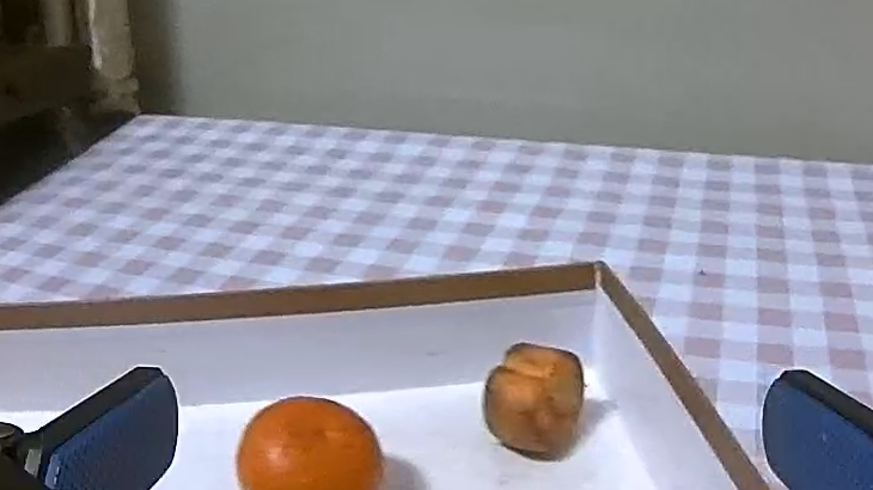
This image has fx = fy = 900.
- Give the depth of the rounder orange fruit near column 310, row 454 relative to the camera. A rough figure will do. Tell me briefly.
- Roughly 9 inches from the viewpoint.
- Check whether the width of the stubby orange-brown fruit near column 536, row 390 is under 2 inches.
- Yes.
